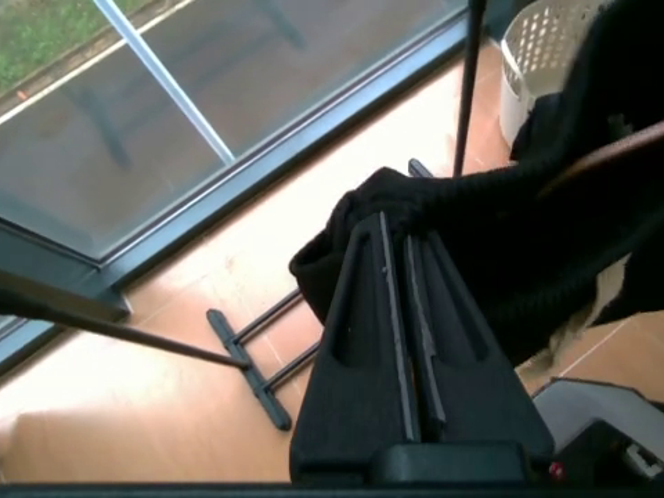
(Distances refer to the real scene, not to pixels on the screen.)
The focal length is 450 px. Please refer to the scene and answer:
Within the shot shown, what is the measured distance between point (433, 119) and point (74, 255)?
112.1 cm

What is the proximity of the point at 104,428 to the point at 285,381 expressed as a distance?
519 millimetres

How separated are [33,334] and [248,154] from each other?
0.79 metres

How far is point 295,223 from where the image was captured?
4.486 feet

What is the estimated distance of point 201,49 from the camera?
0.99 m

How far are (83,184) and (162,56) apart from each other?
38.0cm

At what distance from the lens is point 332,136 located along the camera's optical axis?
144.1cm

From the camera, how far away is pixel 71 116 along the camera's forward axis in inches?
37.38

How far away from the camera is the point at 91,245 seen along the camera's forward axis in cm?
131.1

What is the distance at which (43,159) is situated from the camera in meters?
0.99

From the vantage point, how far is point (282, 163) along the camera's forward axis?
1.40m

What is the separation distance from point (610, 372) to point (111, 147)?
4.477ft

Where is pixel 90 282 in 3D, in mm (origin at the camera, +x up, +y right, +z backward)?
(-93, -653, -1266)

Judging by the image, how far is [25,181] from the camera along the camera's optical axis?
39.83 inches

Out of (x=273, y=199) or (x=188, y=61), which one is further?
(x=273, y=199)

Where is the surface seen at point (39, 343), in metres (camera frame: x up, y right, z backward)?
(-0.272, -0.833, -1.335)

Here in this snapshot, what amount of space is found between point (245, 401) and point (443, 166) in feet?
2.89

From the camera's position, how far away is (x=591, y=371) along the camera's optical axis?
1.14 metres

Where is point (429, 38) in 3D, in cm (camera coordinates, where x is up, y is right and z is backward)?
(69.7, 32.6, -147.0)

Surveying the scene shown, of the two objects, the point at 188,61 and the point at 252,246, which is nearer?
the point at 188,61
